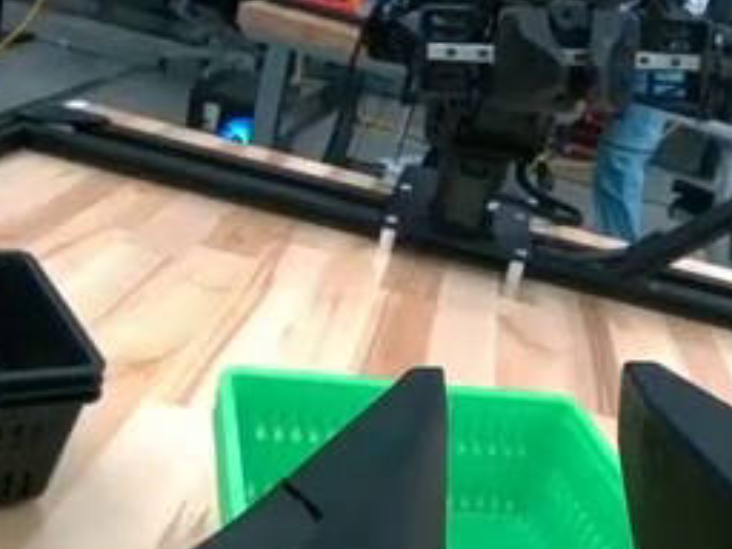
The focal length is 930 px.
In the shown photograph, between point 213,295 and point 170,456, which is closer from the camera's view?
point 170,456

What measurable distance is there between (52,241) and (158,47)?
3981mm

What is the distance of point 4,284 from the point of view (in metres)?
0.441

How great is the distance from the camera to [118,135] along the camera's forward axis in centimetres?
82.4

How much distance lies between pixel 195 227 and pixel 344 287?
0.128m

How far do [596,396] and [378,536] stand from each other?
536mm

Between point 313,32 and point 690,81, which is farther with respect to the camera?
point 313,32

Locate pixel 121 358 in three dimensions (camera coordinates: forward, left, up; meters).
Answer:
(0.499, 0.127, -0.044)

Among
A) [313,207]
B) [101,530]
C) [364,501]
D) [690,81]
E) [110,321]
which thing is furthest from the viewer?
[313,207]

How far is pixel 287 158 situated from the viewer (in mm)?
933

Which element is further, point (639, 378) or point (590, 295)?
point (590, 295)

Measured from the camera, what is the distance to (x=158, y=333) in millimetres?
535

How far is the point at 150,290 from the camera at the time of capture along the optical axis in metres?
0.586

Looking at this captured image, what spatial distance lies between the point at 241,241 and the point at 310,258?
5.2 centimetres

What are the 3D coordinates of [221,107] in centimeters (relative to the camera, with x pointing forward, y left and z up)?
(301.0, 45.6, 53.9)

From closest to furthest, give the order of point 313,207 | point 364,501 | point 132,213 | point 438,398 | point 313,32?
point 364,501
point 438,398
point 132,213
point 313,207
point 313,32

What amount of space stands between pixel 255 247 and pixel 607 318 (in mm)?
274

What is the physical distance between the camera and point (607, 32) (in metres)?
0.549

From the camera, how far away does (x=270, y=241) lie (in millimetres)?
707

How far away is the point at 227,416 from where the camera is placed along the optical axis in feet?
1.094

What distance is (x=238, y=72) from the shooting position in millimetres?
3385

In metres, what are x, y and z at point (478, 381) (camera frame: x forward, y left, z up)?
(0.560, -0.069, -0.064)

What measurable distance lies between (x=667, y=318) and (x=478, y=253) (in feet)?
0.534
